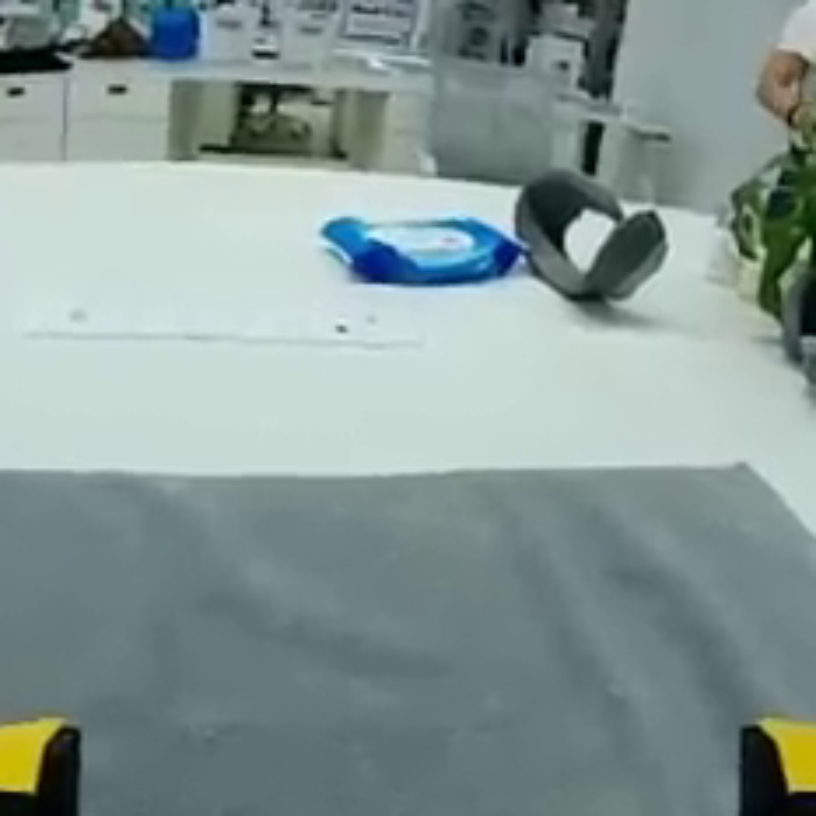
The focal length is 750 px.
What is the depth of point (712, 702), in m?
0.279
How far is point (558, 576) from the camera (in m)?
0.343
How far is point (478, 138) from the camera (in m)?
2.612
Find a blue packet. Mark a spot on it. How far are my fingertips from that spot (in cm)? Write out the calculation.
Where the fingertips would meet: pixel (422, 682), depth ≈ 12.4 cm
Blue packet: pixel (453, 246), depth ≈ 71.1 cm
Ahead = object depth - fingertip depth = 71.1 - 12.4 = 58.7 cm
Right of the fingertips ≈ 1.8 cm
Down from the fingertips ≈ -19.5 cm
Straight-line distance = √(ahead² + right² + down²) = √(58.7² + 1.8² + (-19.5)²) = 61.9 cm
